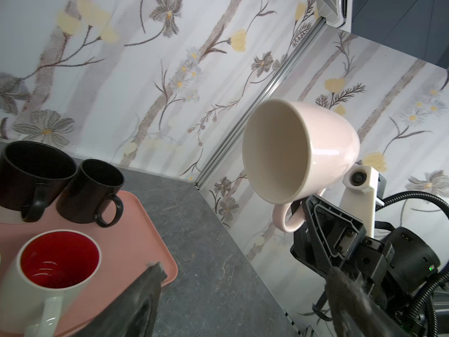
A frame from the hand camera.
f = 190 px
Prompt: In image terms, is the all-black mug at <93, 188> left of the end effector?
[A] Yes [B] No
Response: [A] Yes

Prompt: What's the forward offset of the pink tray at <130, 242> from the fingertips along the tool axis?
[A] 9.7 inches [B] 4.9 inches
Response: [A] 9.7 inches

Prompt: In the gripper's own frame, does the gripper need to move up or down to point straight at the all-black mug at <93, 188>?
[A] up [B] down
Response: [B] down

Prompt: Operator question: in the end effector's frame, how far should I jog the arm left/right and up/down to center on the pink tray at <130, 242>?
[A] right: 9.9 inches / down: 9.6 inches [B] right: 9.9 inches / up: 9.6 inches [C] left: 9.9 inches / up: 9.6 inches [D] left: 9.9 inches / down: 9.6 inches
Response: [D] left: 9.9 inches / down: 9.6 inches

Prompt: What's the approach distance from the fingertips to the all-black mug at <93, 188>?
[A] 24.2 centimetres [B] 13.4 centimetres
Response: [A] 24.2 centimetres

